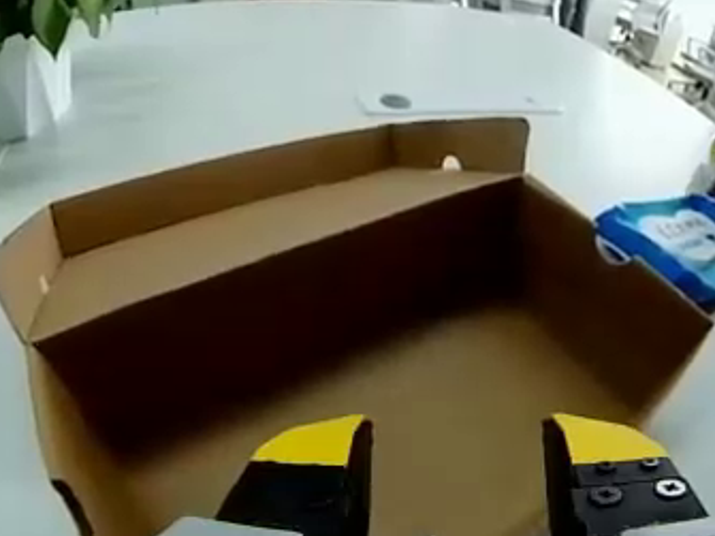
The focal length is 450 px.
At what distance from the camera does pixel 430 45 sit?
2.351 ft

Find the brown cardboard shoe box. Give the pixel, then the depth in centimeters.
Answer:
(340, 334), 26.9 centimeters

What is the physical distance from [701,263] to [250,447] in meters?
0.36

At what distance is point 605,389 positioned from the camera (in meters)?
0.25

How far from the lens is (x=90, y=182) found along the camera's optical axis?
37.2cm

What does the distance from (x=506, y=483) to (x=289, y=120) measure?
0.41 meters

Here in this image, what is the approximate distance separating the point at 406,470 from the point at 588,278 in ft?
0.50

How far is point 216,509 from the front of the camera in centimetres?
19.7

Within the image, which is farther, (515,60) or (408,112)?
(515,60)

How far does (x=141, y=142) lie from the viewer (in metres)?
0.42

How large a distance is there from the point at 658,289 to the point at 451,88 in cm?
45.4

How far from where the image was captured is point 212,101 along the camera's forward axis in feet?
1.62

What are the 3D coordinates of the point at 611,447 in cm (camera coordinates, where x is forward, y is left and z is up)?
(8.6, -5.5, -4.3)

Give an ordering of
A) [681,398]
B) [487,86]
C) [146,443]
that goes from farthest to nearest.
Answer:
[487,86], [681,398], [146,443]

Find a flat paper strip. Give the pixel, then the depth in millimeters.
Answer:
[447,101], 543 millimeters

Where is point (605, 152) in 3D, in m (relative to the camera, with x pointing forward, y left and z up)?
(0.490, -0.306, 0.143)

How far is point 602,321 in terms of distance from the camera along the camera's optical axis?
0.24 m

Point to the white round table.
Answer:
(255, 67)

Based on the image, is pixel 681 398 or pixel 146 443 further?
pixel 681 398

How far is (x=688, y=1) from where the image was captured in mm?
3243
